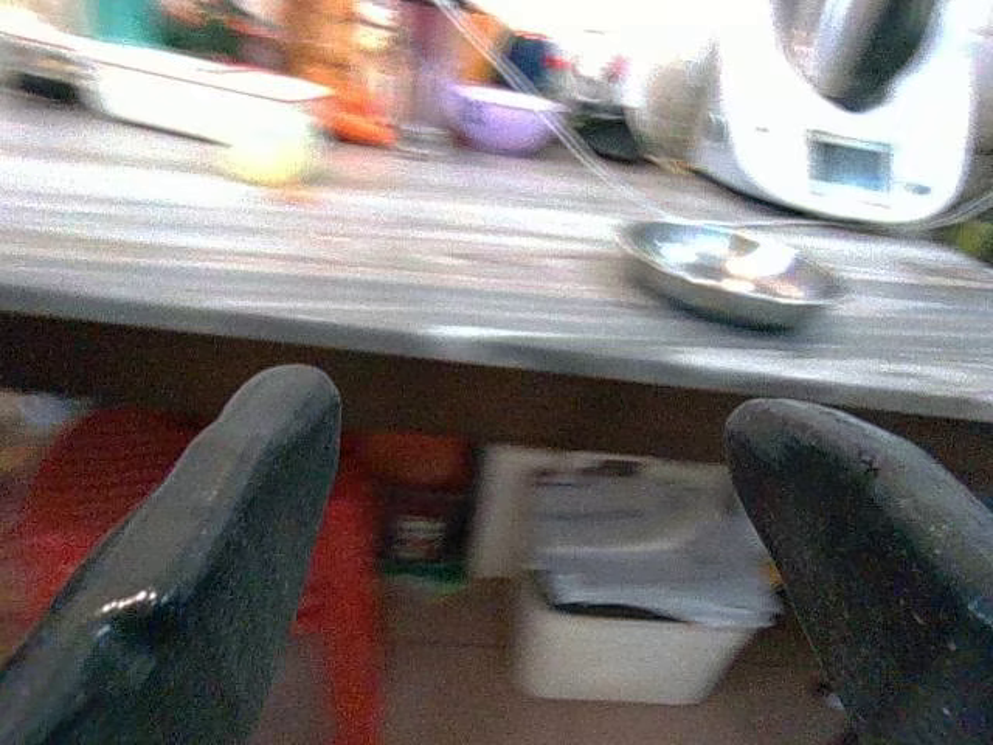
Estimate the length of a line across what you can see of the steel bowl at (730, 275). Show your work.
Real size: about 14.3 cm
Opposite edges: (629, 254), (837, 299)
Size in the image = sqrt((837 - 629)^2 + (299 - 254)^2) = 213 px
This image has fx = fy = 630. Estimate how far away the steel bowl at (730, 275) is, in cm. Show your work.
Depth = focal length * real size / size in the image = 630 * 14.3 / 213 = 42.3 cm
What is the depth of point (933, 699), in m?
0.062
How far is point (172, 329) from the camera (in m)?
0.333
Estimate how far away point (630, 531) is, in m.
0.888
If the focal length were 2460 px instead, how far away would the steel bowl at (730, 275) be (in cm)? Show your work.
Depth = focal length * real size / size in the image = 2460 * 14.3 / 213 = 165.2 cm
